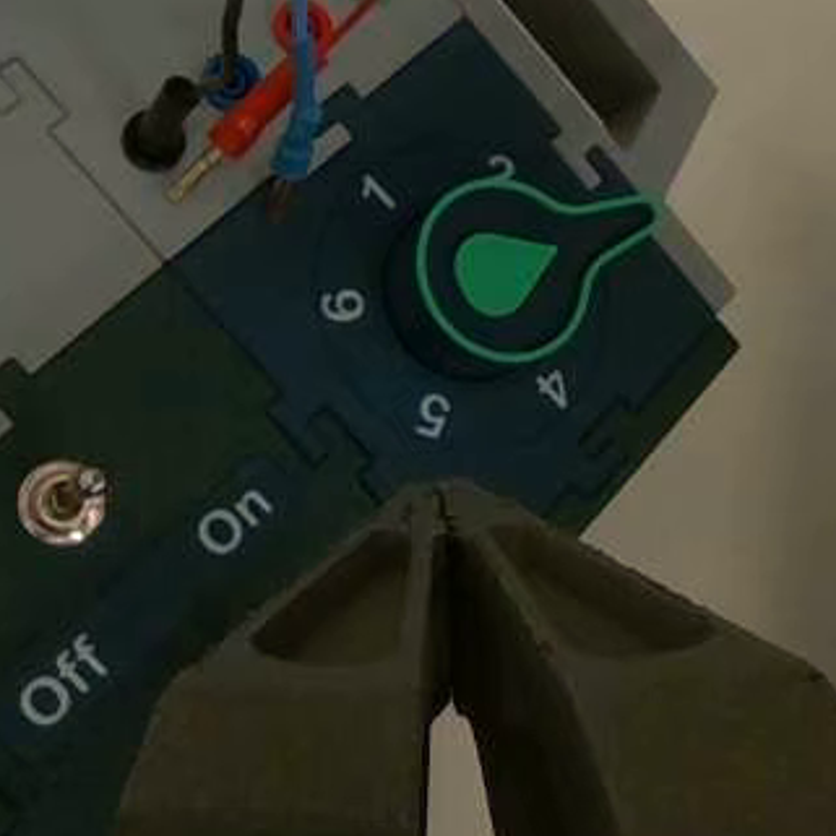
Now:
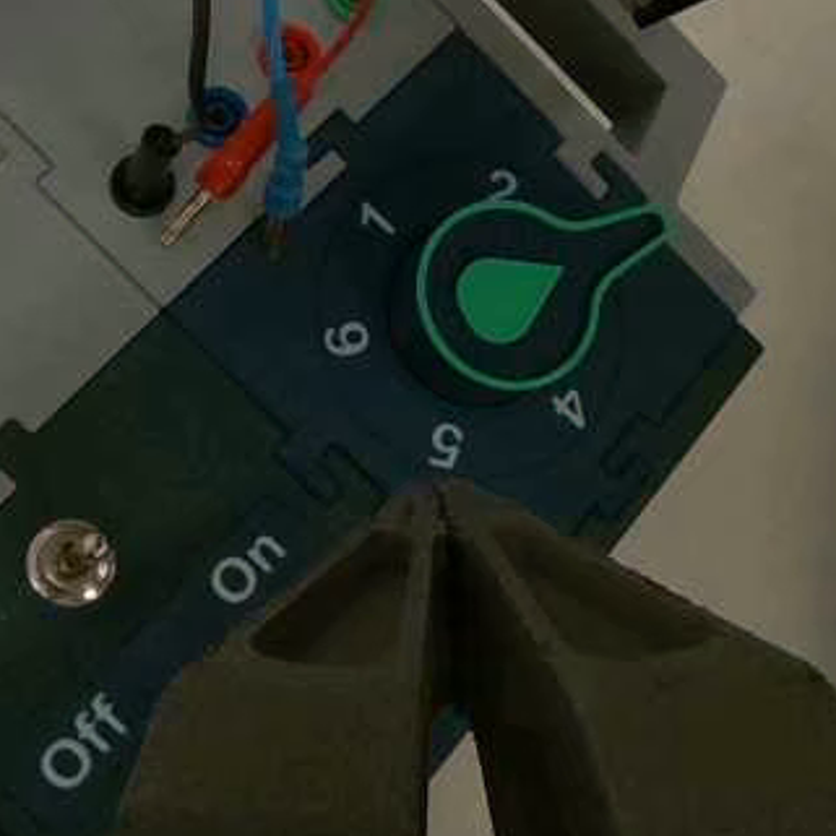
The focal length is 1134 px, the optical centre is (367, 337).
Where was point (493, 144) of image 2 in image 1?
[494, 128]
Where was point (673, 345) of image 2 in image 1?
[655, 334]
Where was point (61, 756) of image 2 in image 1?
[40, 693]
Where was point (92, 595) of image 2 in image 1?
[80, 535]
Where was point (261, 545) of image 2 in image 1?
[249, 499]
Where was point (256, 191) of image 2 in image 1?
[266, 153]
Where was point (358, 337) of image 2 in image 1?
[353, 304]
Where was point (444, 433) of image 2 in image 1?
[431, 403]
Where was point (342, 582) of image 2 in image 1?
on the gripper
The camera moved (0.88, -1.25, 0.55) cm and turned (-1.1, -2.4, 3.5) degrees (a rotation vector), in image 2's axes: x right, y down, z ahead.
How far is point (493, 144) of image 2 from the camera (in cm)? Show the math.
In image 1: (494, 128)
Lens distortion: small
Corrected for the turn = (494, 128) rotated by (1.1, 2.4, -3.5) degrees = (529, 95)
Shift in y = 95 - 144 = -49 px
Pixels from centre = 95 - 337 = -242 px
Depth = (focal length * move down - pixels from centre * move ahead) / shift = (1134 * (-1.25) - (-242) * 0.55) / (-49) = (-1417.5 - (-133.1)) / (-49) = -1284.4 / (-49) = 26.2 cm
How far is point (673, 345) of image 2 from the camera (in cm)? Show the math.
In image 1: (655, 334)
Lens distortion: small
Corrected for the turn = (655, 334) rotated by (1.1, 2.4, -3.5) degrees = (705, 293)
Shift in y = 293 - 345 = -52 px
Pixels from centre = 293 - 337 = -44 px
Depth = (focal length * move down - pixels from centre * move ahead) / shift = (1134 * (-1.25) - (-44) * 0.55) / (-52) = (-1417.5 - (-24.2)) / (-52) = -1393.3 / (-52) = 26.8 cm
